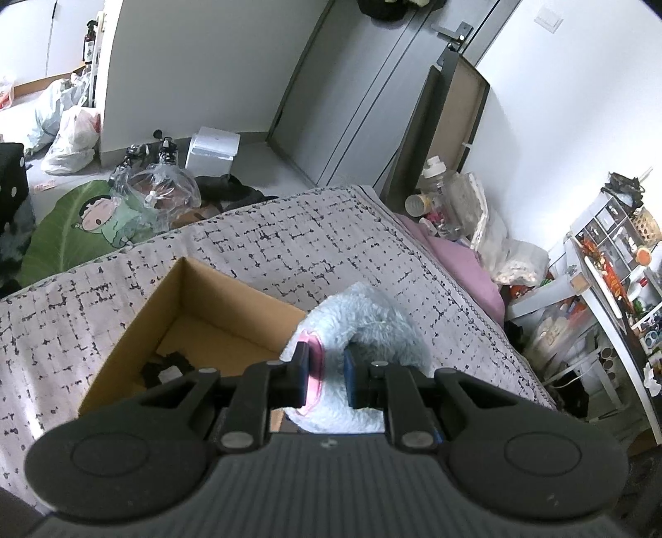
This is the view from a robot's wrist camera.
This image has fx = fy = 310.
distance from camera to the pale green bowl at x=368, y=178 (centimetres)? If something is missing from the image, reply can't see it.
can't see it
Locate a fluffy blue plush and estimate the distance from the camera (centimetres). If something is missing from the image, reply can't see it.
x=372, y=327, 15.1 cm
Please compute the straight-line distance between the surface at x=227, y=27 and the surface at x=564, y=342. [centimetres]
161.5
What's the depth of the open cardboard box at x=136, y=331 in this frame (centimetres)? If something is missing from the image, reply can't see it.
23.4
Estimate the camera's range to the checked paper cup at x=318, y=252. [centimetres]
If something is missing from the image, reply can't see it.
can't see it
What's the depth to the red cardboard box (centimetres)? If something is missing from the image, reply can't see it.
can't see it
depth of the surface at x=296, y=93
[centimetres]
131.8
